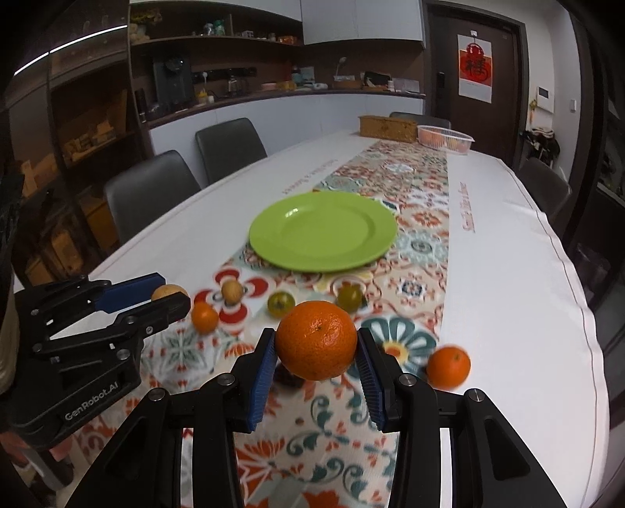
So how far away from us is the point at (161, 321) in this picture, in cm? Depth: 11.1 cm.
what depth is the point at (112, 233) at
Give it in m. 0.798 m.
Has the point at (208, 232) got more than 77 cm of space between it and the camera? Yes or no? no
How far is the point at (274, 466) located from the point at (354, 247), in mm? It's about 272 mm.
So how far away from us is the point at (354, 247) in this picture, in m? Depth: 0.323 m.
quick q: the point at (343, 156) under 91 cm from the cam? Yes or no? yes
